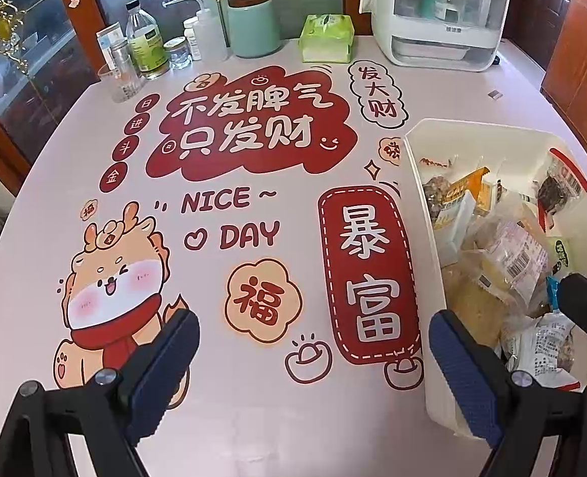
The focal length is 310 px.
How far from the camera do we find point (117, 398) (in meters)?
0.07

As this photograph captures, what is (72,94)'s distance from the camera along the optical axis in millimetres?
1282

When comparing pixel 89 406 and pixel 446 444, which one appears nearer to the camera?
pixel 89 406

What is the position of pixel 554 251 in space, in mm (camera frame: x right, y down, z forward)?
(310, 18, 273)

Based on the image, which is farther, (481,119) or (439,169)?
(481,119)

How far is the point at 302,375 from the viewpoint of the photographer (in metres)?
0.27

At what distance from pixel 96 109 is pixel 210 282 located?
1.853 ft

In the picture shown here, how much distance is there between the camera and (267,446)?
238mm

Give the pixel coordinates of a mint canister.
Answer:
(254, 24)

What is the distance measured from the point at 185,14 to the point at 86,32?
27.6 centimetres

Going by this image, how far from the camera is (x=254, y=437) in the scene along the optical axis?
243 mm

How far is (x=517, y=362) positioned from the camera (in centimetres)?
18.9

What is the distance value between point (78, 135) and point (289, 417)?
0.66m

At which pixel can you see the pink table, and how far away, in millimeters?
(262,432), 245 millimeters

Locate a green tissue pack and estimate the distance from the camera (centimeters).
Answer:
(327,37), 48.9 centimeters

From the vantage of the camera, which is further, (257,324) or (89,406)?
(257,324)

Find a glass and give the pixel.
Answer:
(121,79)

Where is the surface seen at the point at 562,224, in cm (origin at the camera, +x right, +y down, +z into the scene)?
(35.0, -1.5, 29.1)

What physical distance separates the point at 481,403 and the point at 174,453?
295 millimetres

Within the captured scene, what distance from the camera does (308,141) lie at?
421mm

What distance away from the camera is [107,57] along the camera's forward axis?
568 millimetres
